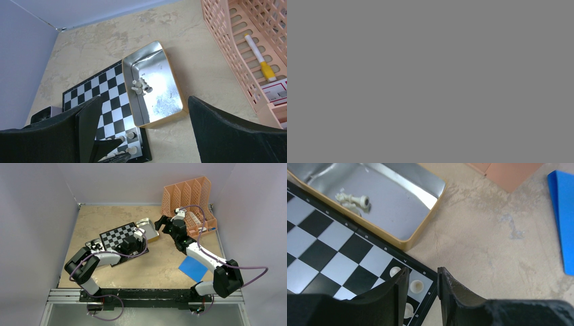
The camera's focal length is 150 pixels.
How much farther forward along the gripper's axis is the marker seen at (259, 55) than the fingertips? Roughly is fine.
~14 cm.
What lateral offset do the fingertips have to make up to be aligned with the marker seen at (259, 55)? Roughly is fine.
22 cm to the right.
